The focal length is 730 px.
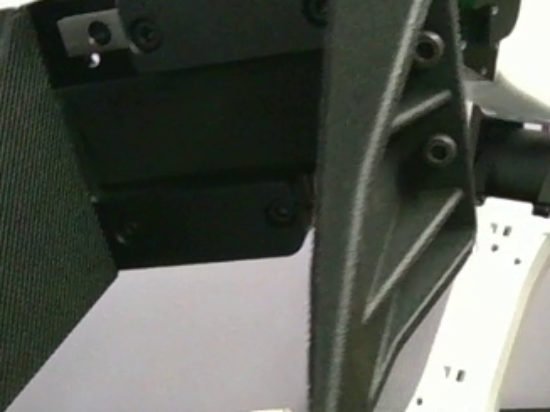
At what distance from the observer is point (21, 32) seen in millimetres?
157

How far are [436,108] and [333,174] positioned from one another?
0.040 metres

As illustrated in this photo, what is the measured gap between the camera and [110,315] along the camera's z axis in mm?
764

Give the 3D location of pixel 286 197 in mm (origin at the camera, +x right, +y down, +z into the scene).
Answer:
(3, -2, 166)

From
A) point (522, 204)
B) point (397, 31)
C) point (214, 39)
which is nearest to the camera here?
point (397, 31)

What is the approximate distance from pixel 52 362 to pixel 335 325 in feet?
2.362

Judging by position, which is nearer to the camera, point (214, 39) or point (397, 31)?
point (397, 31)

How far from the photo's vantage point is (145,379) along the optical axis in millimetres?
783

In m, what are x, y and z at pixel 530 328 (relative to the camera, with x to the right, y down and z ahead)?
(0.282, 0.135, 0.773)

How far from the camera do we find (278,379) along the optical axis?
786mm

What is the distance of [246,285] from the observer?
2.486 ft

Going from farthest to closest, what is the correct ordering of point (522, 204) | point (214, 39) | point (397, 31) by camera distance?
1. point (522, 204)
2. point (214, 39)
3. point (397, 31)

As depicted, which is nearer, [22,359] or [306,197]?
[22,359]

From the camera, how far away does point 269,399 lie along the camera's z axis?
0.790 m

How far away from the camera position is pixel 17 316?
0.145 m

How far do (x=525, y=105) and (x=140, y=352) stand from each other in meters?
0.504

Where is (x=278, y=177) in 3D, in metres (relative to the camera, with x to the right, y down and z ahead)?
(0.001, -0.006, 0.166)

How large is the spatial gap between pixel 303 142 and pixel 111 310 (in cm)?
63.5

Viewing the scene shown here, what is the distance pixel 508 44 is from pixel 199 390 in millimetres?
547

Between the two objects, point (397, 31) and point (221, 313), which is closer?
point (397, 31)

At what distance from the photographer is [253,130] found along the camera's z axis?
0.165 m

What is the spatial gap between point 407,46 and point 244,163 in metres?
0.054

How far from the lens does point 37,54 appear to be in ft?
0.530
